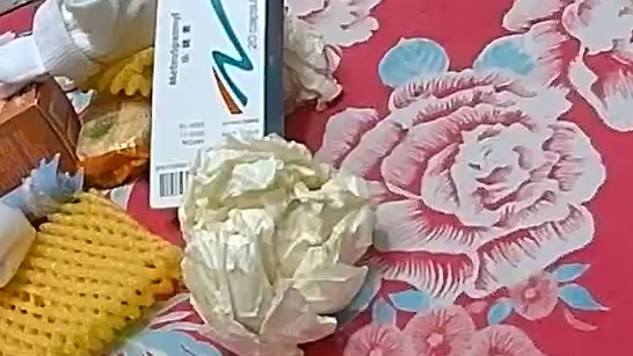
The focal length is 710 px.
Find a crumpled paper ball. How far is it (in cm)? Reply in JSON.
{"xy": [276, 247], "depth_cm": 20.8}
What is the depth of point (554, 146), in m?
0.257
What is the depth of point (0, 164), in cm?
28.0
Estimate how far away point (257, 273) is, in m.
0.193
